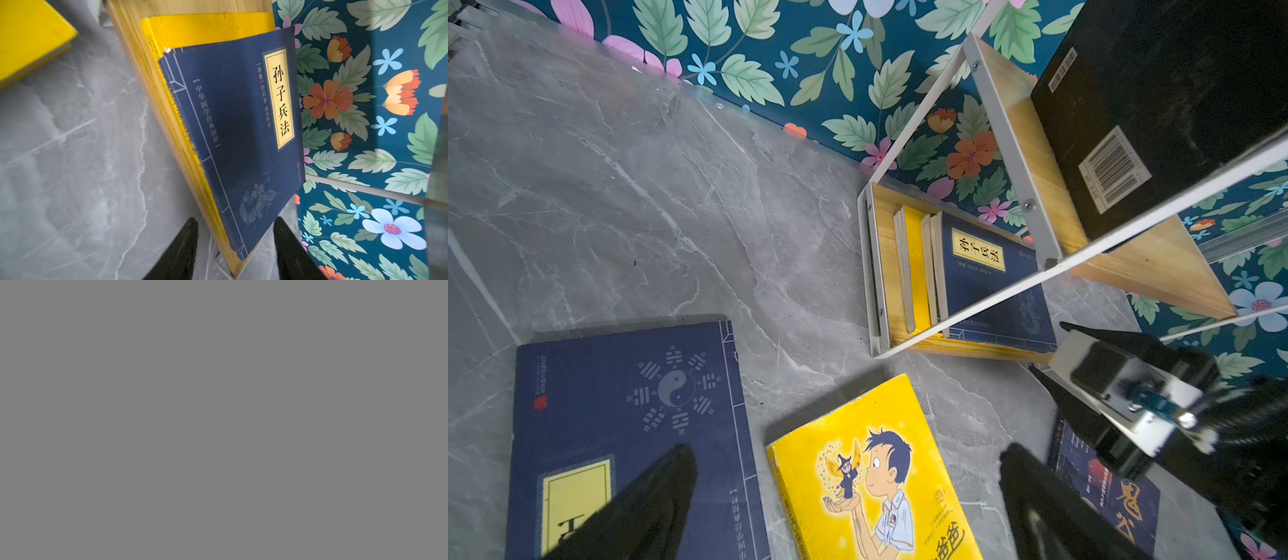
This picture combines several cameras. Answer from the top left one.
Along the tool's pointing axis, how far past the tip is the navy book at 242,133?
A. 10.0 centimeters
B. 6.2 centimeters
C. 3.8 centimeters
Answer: B.
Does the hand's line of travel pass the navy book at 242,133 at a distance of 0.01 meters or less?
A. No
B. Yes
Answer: A.
